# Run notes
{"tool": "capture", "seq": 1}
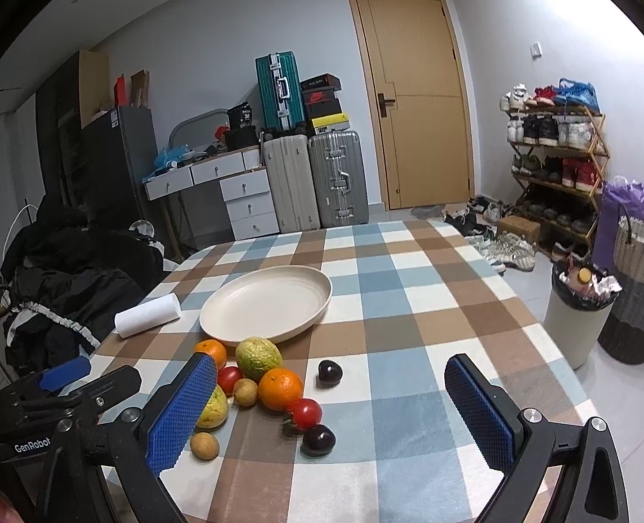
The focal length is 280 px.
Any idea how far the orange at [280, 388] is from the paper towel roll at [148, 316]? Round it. about 31 cm
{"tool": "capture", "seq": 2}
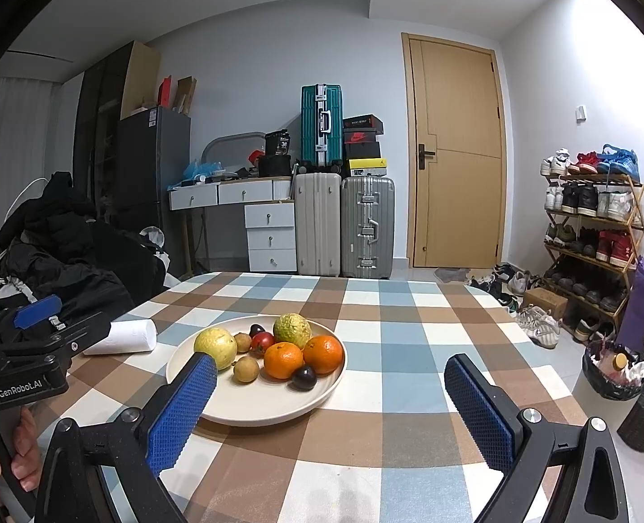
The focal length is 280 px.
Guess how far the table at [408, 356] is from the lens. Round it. about 31 cm
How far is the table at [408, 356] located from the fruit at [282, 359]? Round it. about 15 cm
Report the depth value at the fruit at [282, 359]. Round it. about 26 cm
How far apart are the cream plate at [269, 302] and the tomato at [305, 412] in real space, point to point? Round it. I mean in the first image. about 23 cm
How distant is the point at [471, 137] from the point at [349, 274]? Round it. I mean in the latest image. about 162 cm
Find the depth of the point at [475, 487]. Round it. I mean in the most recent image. about 12 cm
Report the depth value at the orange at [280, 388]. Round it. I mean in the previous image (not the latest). about 22 cm
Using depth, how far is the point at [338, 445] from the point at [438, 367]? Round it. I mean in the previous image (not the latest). about 13 cm
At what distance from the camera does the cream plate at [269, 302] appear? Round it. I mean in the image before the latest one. about 41 cm
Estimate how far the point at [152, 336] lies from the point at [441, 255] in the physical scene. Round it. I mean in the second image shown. about 233 cm
